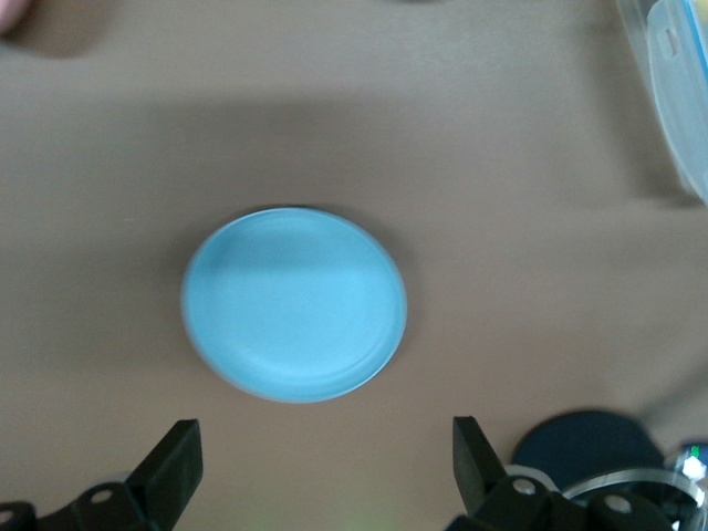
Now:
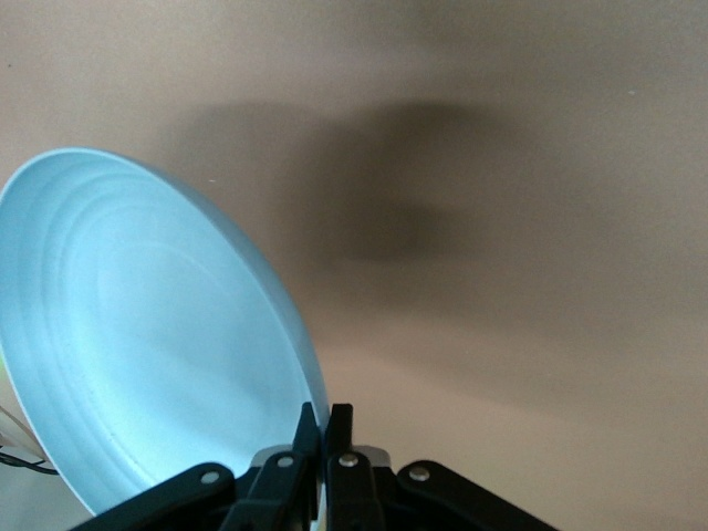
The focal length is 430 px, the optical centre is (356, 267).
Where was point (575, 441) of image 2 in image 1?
[414, 378]
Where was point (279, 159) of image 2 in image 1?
[192, 197]
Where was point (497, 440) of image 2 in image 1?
[365, 395]
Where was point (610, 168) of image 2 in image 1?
[398, 188]
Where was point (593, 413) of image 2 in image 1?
[420, 350]
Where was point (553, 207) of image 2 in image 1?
[374, 213]
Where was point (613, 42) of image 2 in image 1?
[388, 124]
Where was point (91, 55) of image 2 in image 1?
[24, 124]
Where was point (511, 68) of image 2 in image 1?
[341, 136]
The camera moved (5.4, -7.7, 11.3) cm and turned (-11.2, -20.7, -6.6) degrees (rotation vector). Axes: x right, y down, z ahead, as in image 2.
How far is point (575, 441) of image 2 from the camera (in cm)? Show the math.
In image 1: (414, 378)
Lens distortion: small
Without the rotation = (414, 378) rotated by (11.2, 20.7, 6.6) degrees = (573, 315)
Shift in y = 315 - 441 = -126 px
Pixels from centre = 315 - 267 = 48 px
Depth = (focal length × move down - pixels from centre × move ahead) / shift = (430 × (-7.7) - 48 × 11.3) / (-126) = (-3311 - 542.4) / (-126) = -3853.4 / (-126) = 30.6 cm
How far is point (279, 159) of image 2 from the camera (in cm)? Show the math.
In image 1: (192, 197)
Lens distortion: small
Without the rotation = (192, 197) rotated by (11.2, 20.7, 6.6) degrees = (364, 104)
Shift in x = 364 - 279 = 85 px
Pixels from centre = 364 - 356 = 8 px
Depth = (focal length × move right - pixels from centre × move ahead) / shift = (430 × 5.4 - 8 × 11.3) / 85 = (2322 - 90.4) / 85 = 2231.6 / 85 = 26.3 cm
